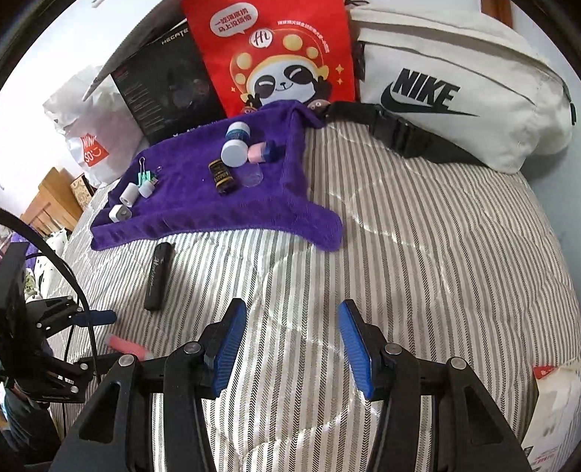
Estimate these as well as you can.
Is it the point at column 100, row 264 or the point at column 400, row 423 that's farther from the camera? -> point at column 100, row 264
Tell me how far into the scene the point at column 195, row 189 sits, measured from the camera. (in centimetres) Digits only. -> 29.1
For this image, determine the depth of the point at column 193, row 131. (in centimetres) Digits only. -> 35.1
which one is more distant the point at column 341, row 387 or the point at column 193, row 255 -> point at column 193, row 255
